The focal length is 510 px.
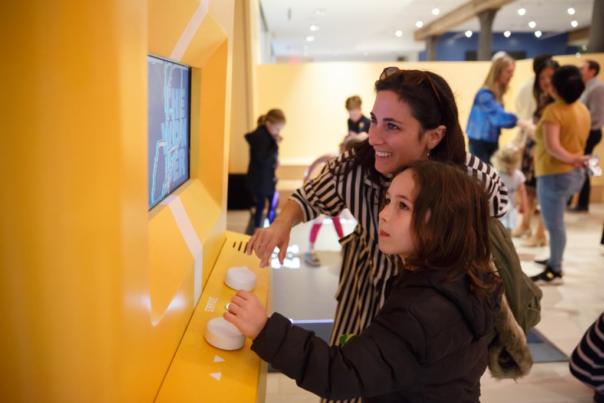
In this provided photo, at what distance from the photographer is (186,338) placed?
1.16 meters

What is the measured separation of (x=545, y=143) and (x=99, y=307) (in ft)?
11.8

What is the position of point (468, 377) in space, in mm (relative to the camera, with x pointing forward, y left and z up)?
(1074, -348, -370)

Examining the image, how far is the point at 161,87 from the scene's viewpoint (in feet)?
3.73

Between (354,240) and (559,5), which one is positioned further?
(559,5)

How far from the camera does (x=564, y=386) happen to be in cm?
249

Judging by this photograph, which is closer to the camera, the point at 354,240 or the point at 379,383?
the point at 379,383

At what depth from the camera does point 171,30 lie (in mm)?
963

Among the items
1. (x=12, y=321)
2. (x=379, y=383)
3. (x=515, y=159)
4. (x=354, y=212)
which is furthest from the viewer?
(x=515, y=159)

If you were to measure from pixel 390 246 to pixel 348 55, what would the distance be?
65.7 ft

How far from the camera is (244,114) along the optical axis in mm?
6059

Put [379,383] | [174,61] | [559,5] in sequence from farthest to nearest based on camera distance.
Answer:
1. [559,5]
2. [174,61]
3. [379,383]

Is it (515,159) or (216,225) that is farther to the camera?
(515,159)

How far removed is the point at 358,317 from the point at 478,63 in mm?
6957

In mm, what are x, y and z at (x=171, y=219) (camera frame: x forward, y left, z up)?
(1150, 293, -41)

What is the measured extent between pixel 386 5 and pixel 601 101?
5342 mm

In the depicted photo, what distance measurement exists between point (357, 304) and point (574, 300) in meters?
2.57

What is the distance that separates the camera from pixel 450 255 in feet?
3.37

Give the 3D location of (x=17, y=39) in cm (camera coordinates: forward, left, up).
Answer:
(63, 35, 20)

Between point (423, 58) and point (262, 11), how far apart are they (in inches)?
338

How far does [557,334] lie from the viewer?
3.05 m

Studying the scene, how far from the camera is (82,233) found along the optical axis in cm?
70

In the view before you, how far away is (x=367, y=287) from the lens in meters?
1.62
